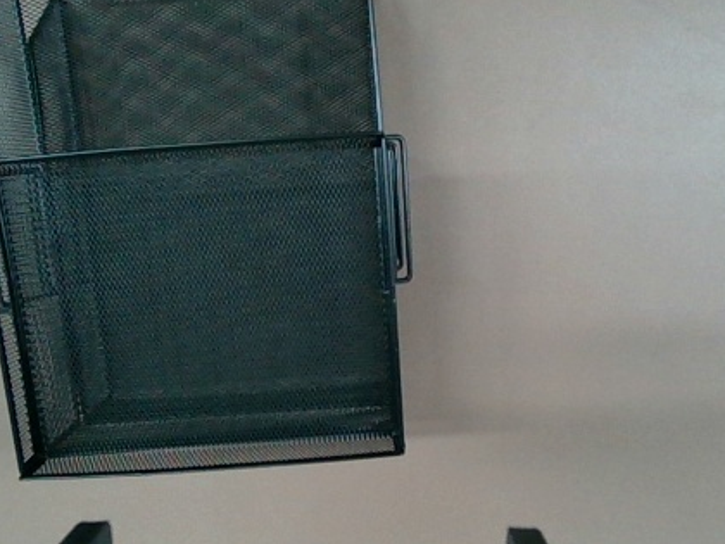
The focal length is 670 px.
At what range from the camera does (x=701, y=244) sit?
0.550m

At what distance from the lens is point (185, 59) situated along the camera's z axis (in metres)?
0.530

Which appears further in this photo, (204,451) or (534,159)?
(534,159)

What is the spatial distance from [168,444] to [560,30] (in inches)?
16.69

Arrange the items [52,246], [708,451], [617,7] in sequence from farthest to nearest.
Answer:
1. [708,451]
2. [617,7]
3. [52,246]

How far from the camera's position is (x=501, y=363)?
56.1 cm

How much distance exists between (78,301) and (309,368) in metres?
0.190

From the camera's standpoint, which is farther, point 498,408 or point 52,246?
point 498,408

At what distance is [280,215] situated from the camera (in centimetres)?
53.8

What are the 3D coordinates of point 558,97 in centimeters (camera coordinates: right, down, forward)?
(15.5, -13.8, 53.5)

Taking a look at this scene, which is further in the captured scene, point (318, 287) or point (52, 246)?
point (318, 287)

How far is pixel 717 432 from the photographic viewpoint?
1.865ft

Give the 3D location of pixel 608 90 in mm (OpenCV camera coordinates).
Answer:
(195, -144, 535)

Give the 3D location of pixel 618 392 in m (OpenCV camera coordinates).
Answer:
(0.218, 0.103, 0.564)

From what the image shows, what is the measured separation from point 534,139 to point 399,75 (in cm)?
11.9

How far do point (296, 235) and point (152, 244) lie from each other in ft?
0.379

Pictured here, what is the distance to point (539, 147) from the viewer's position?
0.540m

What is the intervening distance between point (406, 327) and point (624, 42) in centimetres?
28.4

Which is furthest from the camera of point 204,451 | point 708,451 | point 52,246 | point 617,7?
point 708,451

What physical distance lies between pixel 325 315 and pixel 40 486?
0.296 metres

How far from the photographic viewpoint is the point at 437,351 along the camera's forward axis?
560 millimetres

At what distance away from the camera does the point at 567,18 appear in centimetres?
52.8

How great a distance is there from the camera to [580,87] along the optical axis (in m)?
0.535
